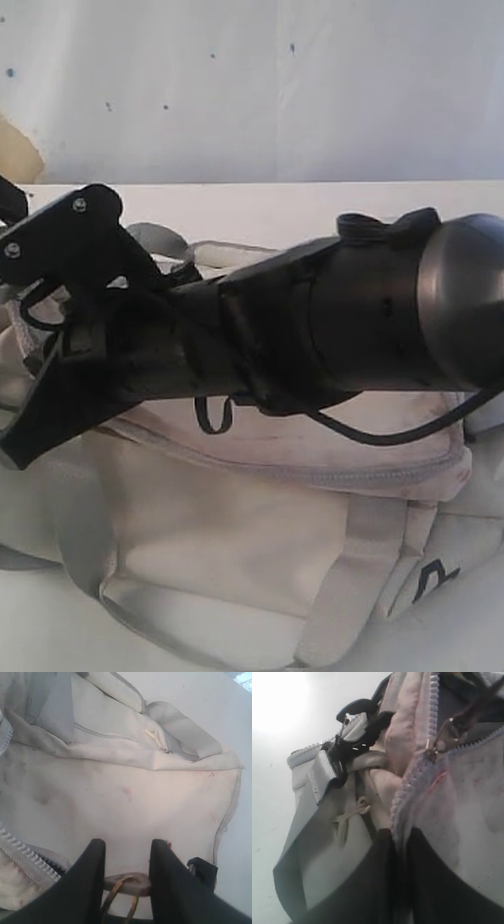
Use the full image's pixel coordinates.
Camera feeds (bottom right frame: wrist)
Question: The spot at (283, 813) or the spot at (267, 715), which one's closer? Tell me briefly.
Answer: Closer: the spot at (283, 813)

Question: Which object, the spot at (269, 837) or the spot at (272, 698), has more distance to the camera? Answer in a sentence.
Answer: The spot at (272, 698) is the more distant one.

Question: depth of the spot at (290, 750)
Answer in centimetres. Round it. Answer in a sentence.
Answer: The camera is 34 cm from the spot at (290, 750).

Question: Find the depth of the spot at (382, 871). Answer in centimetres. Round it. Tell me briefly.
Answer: About 8 cm from the camera.

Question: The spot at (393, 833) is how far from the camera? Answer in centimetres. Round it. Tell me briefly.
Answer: Somewhere near 11 cm.

